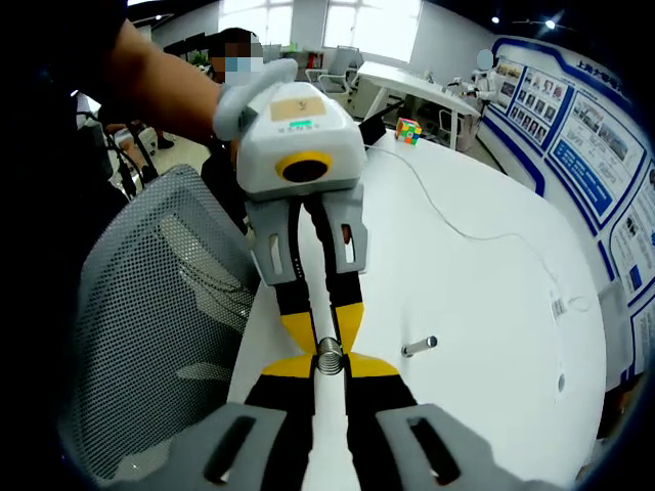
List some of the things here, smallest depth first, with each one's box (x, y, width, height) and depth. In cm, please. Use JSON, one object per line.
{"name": "silver metal cylinder", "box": [401, 336, 37, 22], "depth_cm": 20.9}
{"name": "colorful puzzle cube", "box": [395, 118, 27, 27], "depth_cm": 48.8}
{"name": "white desk", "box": [357, 61, 123, 88], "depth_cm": 133.9}

